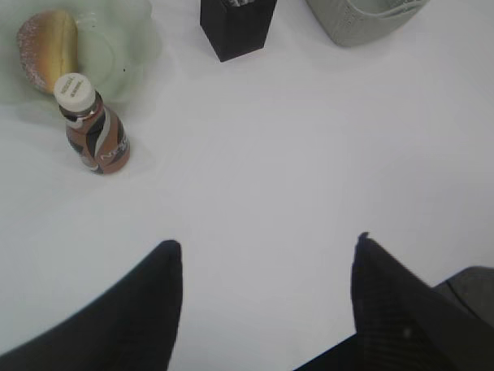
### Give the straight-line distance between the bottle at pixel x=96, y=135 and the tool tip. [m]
About 0.329 m from the bottle at pixel x=96, y=135.

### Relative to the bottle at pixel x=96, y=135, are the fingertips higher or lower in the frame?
The fingertips are lower in the frame.

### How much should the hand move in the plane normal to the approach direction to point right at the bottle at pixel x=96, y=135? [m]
Move the gripper 0.167 m left and 0.045 m down.

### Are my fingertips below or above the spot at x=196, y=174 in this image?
The fingertips appear below the spot at x=196, y=174 in the image.

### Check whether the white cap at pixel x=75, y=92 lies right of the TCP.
No.

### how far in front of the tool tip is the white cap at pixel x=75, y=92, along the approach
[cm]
I'd say 24.2 cm.

